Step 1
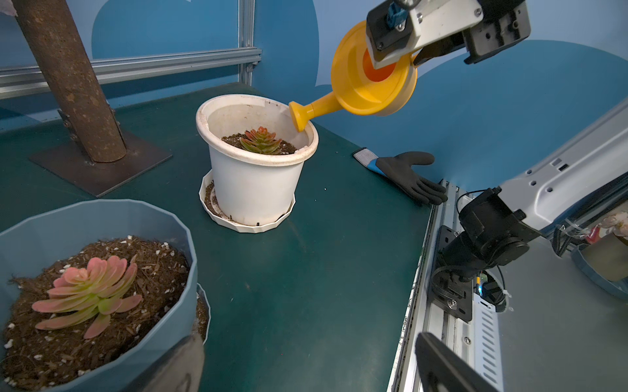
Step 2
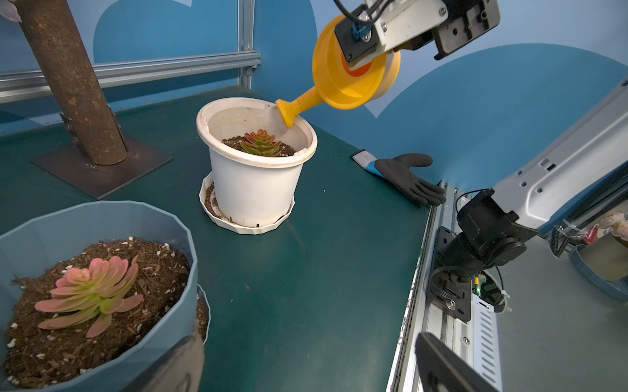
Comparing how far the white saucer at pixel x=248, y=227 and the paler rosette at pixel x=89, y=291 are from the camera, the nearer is the paler rosette.
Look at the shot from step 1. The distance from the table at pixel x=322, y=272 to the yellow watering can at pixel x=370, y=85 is 248 mm.
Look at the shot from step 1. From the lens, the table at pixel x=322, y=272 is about 342 mm away.
